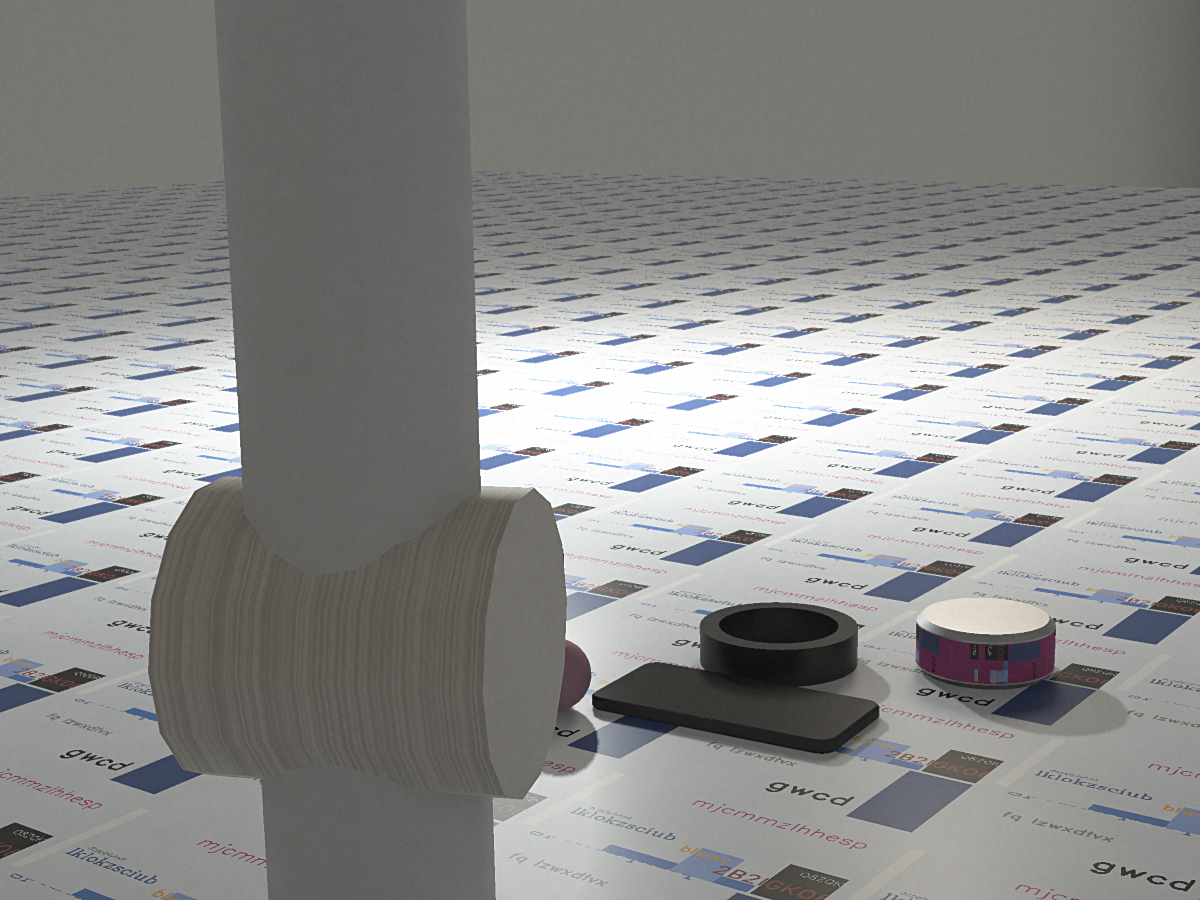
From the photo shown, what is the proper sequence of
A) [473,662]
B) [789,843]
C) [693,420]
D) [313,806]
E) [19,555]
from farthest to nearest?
[693,420] → [19,555] → [789,843] → [313,806] → [473,662]

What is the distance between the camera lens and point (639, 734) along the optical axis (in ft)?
3.369

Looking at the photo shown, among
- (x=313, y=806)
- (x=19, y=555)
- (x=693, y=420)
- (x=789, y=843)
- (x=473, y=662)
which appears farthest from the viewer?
(x=693, y=420)

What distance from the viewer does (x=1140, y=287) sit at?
3.018 metres

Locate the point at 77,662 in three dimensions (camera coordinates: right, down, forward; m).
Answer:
(-0.340, 0.138, 1.171)

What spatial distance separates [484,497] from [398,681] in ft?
0.239

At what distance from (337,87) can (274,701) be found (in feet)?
0.669

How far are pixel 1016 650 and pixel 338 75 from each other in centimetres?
65.7

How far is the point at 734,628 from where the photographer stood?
3.852 ft

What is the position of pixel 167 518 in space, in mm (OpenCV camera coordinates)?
(-373, 59, 1551)

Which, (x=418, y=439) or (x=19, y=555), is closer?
(x=418, y=439)

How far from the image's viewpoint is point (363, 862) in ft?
2.048

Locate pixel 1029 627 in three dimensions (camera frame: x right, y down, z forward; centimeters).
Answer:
(26.1, 10.8, 109.5)

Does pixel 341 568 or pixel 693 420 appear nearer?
pixel 341 568

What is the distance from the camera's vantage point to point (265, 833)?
0.651 metres

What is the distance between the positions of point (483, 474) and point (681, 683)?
644 millimetres

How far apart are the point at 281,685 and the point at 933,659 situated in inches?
23.33

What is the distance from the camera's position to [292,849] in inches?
24.86

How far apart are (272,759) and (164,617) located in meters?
0.062

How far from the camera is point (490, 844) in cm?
66.2

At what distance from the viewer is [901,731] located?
1025 mm

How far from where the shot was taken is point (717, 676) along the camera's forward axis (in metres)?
1.098
